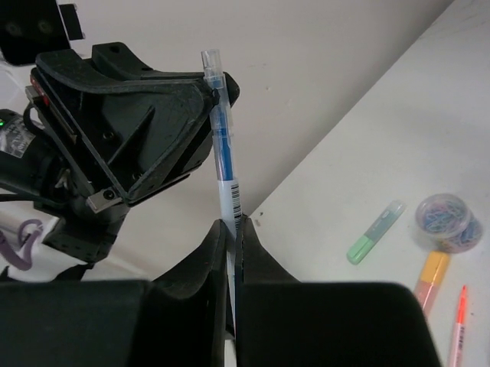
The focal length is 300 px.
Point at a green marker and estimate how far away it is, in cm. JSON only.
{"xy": [374, 232], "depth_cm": 46.7}
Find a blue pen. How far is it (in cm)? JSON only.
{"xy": [223, 153], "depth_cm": 13.2}
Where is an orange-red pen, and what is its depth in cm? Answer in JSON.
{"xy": [458, 321], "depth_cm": 33.7}
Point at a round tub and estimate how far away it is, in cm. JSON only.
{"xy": [448, 222], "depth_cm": 36.0}
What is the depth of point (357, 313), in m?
0.033
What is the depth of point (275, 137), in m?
0.730
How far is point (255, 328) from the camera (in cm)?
3.2
